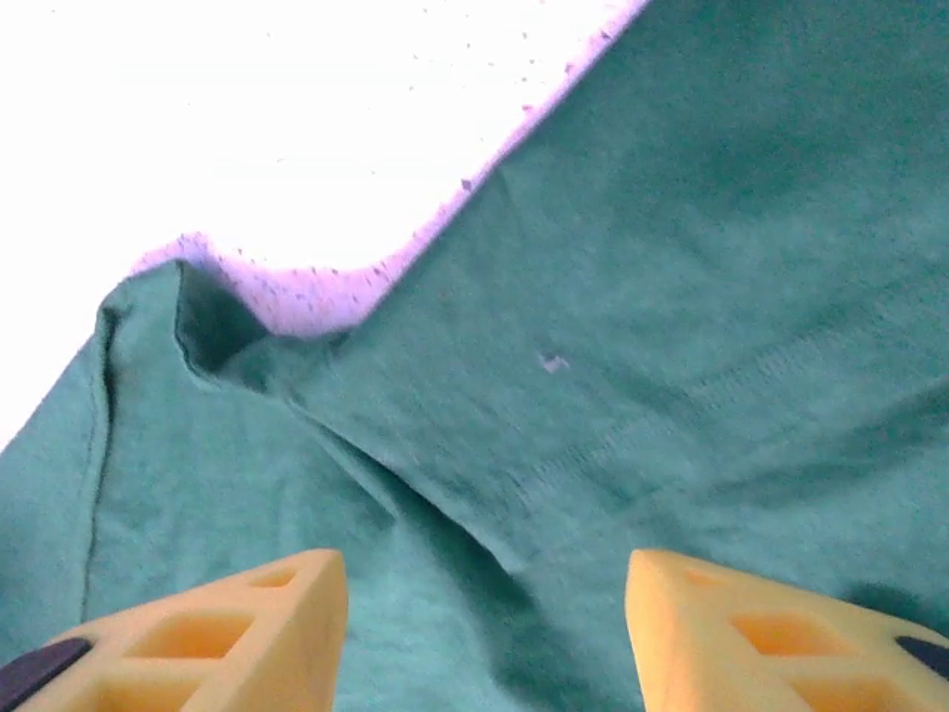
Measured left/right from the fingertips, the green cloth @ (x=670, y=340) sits 5 cm right.
